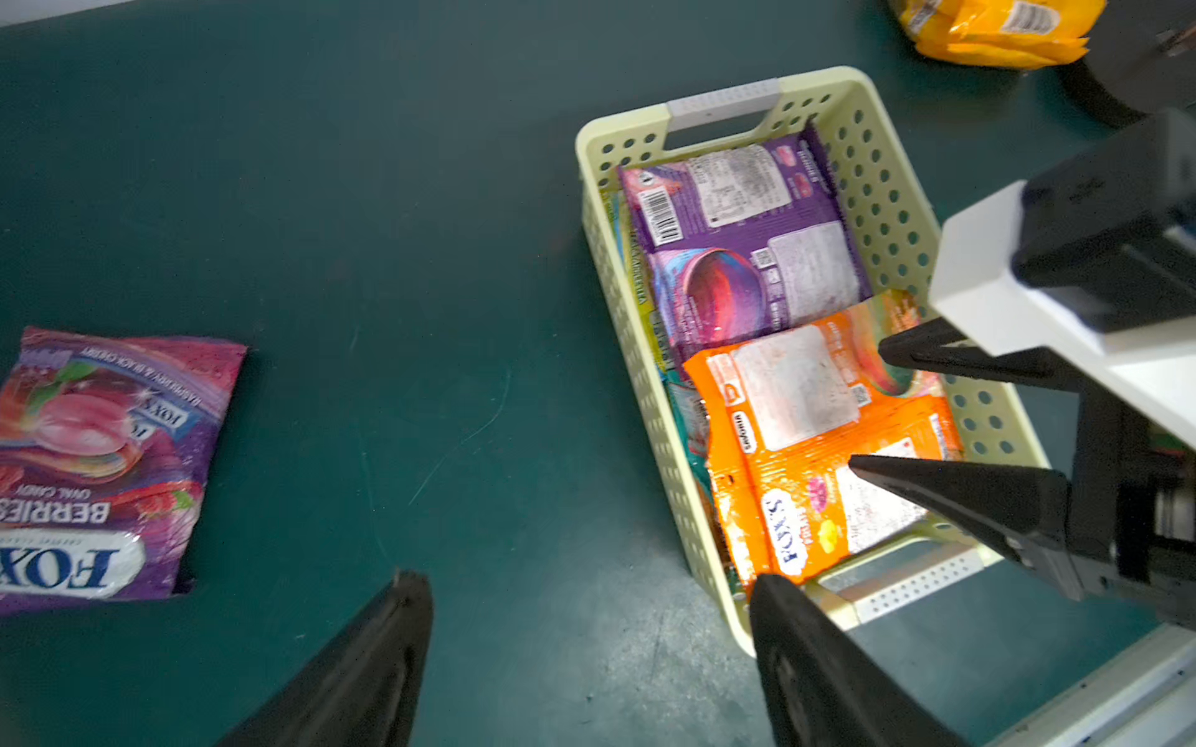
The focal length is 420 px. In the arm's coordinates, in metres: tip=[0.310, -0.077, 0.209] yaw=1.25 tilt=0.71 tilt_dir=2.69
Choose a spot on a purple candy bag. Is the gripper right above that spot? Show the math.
Purple candy bag: at (103, 465)
Where the gripper would land: (561, 510)
Offset right in the image ≈ -0.267 m
Offset up in the image ≈ 0.030 m
Image right, in the arm's axes = (cos(yaw), sin(yaw)) = (cos(1.25), sin(1.25)) = (0.315, 0.949)
Image up, in the arm's axes = (-sin(yaw), cos(yaw)) = (-0.949, 0.315)
Move = offset right × image right + offset up × image up = -0.267 × (0.315, 0.949) + 0.030 × (-0.949, 0.315) = (-0.113, -0.244) m
Target = tip + move = (0.310, -0.077) + (-0.113, -0.244) = (0.197, -0.321) m
Length of the move = √((-0.113)² + (-0.244)²) = 0.269 m
Lined up (within 0.02 m)? 0.269 ≥ 0.02, so no
